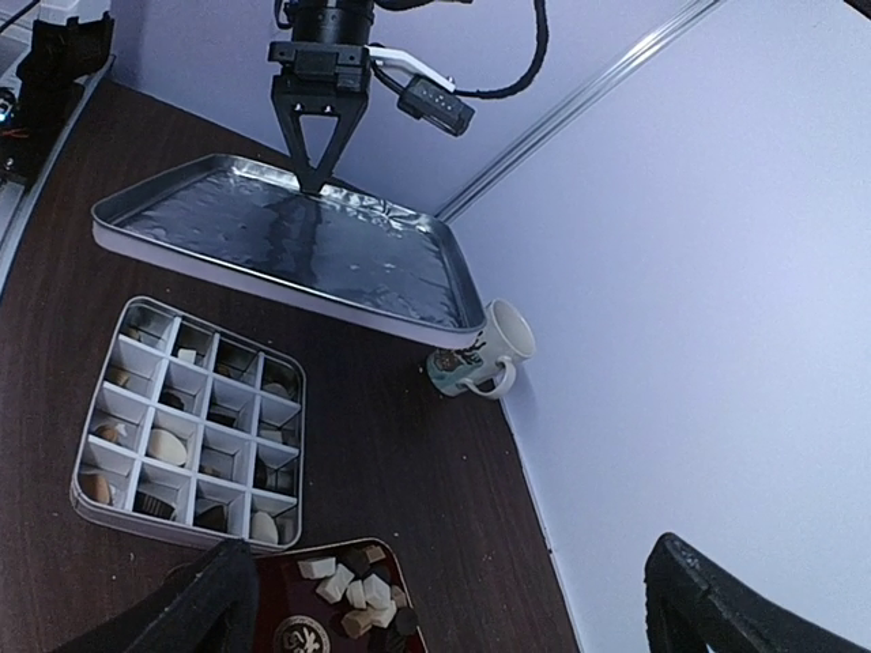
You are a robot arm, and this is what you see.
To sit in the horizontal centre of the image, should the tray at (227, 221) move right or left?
right
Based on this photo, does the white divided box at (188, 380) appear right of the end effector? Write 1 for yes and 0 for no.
0
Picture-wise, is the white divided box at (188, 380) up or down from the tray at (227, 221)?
down
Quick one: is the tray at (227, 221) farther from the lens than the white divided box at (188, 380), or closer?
closer
